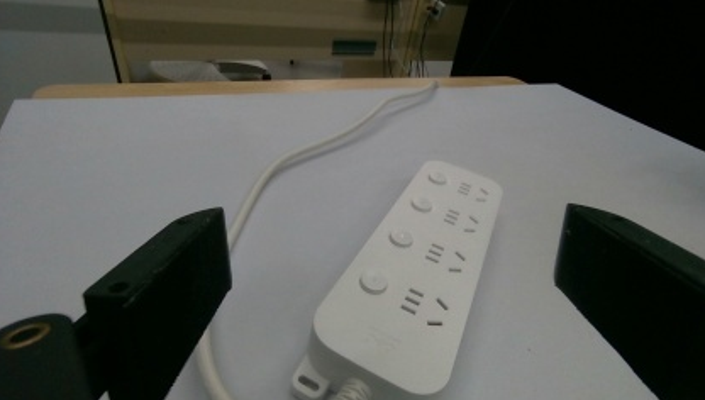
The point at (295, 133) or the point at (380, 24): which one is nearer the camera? The point at (295, 133)
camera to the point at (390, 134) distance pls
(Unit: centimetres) Roughly 41.3cm
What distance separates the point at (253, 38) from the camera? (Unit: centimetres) Roughly 136.4cm
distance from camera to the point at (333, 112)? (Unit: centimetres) Roughly 43.4cm
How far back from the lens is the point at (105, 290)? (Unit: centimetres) Roughly 6.1cm
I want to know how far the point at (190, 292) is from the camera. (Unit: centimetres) Roughly 7.8cm
